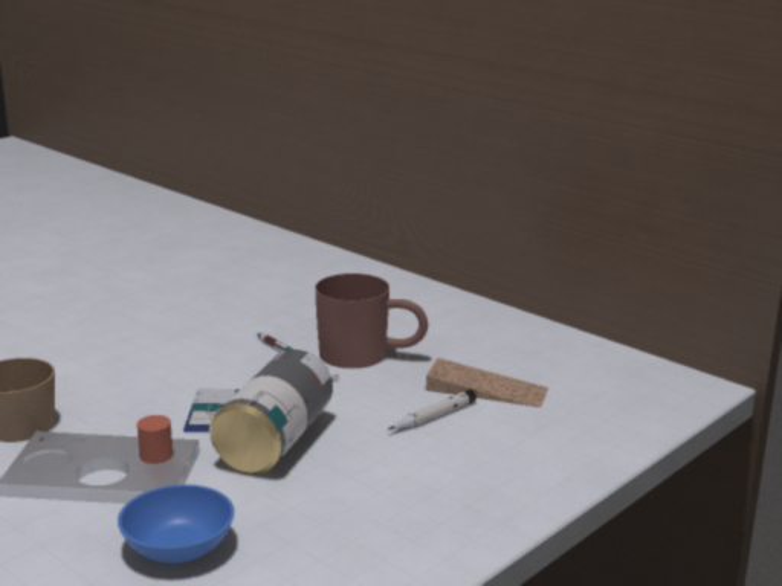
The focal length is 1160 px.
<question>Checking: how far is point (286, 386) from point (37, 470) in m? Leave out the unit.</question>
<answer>0.22</answer>
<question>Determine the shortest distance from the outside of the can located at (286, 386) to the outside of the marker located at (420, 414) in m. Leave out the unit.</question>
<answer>0.06</answer>
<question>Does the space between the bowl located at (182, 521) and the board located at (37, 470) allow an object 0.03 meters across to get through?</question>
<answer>No.</answer>
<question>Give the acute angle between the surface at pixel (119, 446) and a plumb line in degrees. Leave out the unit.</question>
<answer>90</answer>
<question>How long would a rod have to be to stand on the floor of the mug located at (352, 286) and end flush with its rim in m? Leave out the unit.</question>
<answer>0.07</answer>
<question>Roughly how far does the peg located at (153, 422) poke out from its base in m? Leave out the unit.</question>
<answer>0.03</answer>
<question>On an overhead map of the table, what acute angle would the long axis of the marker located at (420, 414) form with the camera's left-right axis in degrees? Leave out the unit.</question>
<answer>40</answer>
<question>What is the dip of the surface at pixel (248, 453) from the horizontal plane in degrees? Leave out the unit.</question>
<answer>90</answer>
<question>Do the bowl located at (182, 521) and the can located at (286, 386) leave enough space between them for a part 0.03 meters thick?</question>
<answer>Yes.</answer>
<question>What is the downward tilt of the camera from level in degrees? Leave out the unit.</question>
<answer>22</answer>
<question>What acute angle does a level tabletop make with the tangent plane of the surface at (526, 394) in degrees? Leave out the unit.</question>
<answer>8</answer>
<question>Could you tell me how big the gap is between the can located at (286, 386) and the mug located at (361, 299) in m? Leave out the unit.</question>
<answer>0.10</answer>
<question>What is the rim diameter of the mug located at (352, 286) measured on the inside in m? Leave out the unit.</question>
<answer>0.07</answer>
